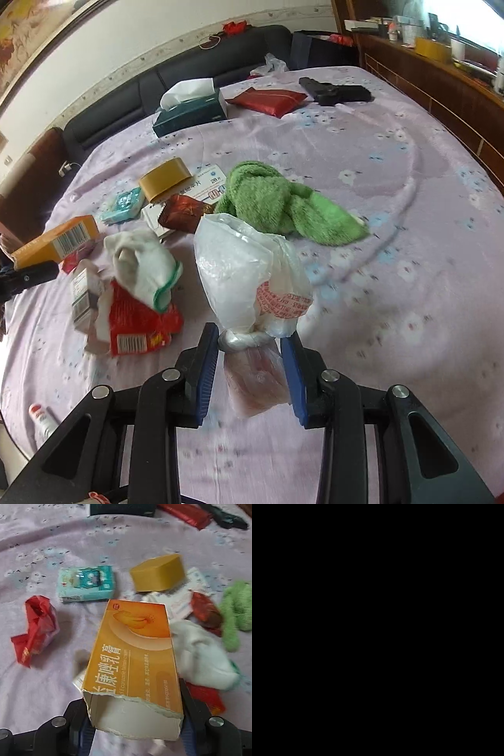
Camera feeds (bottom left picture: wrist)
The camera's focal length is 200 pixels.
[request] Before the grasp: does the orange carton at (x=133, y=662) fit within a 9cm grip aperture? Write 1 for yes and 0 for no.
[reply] 1
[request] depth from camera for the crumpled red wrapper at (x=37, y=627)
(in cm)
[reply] About 19.6cm.
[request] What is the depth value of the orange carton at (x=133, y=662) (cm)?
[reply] About 9.7cm.
